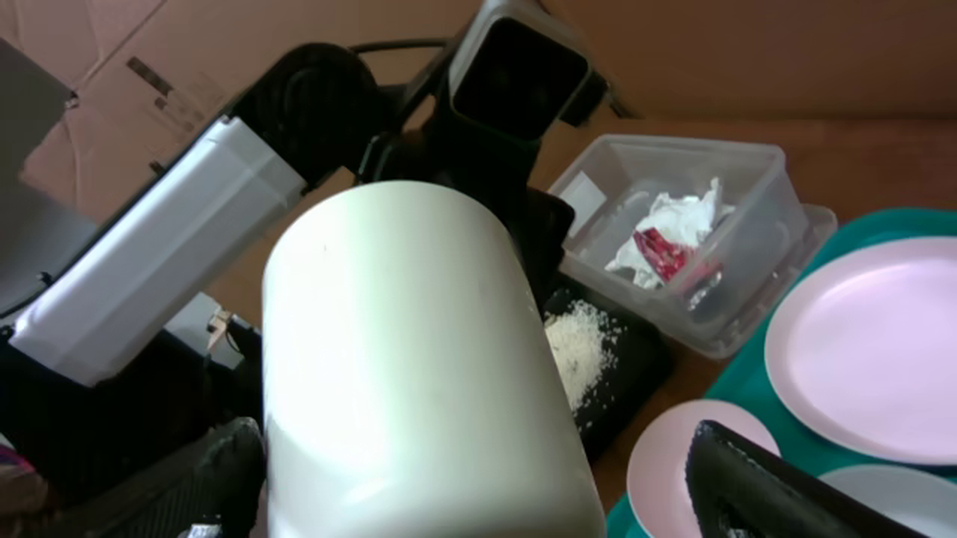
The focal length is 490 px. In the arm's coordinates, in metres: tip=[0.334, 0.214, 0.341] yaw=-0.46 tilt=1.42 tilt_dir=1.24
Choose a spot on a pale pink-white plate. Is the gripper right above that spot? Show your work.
Pale pink-white plate: pixel (862, 331)
Where the gripper would land: (473, 445)
Error right in the image ≈ 0.117 m
Error up in the image ≈ 0.231 m
Image right, in the arm's axes = (cos(yaw), sin(yaw)) = (cos(-0.46), sin(-0.46)) = (0.896, -0.444)
Image up, in the arm's axes = (-sin(yaw), cos(yaw)) = (0.444, 0.896)
Move = error right × image right + error up × image up = 0.117 × (0.896, -0.444) + 0.231 × (0.444, 0.896) = (0.207, 0.155) m
Target = tip + move = (0.334, 0.214) + (0.207, 0.155) = (0.541, 0.369) m
Distance to move = √(0.207² + 0.155²) = 0.259 m
Lined up (within 0.02 m)? 0.259 ≥ 0.02, so no
